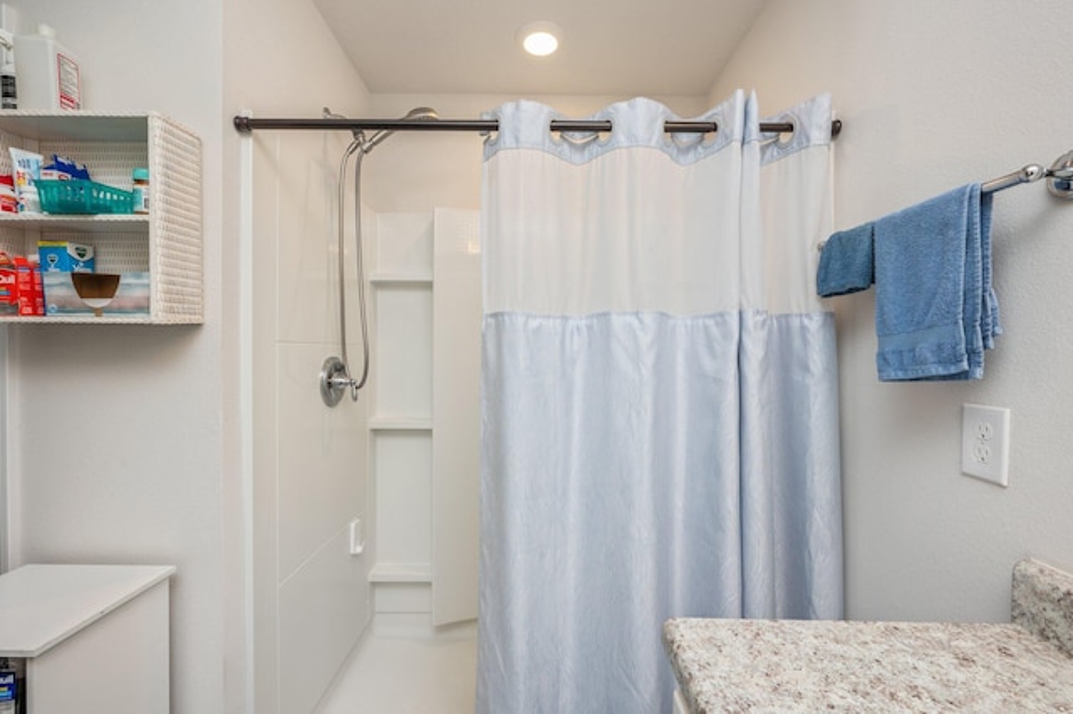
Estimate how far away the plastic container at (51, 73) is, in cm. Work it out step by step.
Endpoints: (47, 26), (47, 111)
Real size ≈ 19.0 cm
Size in the image = 111 - 26 = 85 px
Focal length ≈ 470 px
Depth = focal length * real size / size in the image = 470 * 19.0 / 85 = 105.1 cm
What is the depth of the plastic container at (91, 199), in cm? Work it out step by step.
Endpoints: (38, 196), (134, 196)
Real size ≈ 20.8 cm
Size in the image = 134 - 38 = 96 px
Depth = focal length * real size / size in the image = 470 * 20.8 / 96 = 101.8 cm
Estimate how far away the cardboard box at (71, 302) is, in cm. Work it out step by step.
Endpoints: (43, 294), (149, 292)
Real size ≈ 23.8 cm
Size in the image = sqrt((149 - 43)^2 + (294 - 292)^2) = 106 px
Depth = focal length * real size / size in the image = 470 * 23.8 / 106 = 105.5 cm
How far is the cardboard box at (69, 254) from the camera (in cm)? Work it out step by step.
Endpoints: (37, 255), (95, 255)
Real size ≈ 12.9 cm
Size in the image = 95 - 37 = 58 px
Depth = focal length * real size / size in the image = 470 * 12.9 / 58 = 104.5 cm
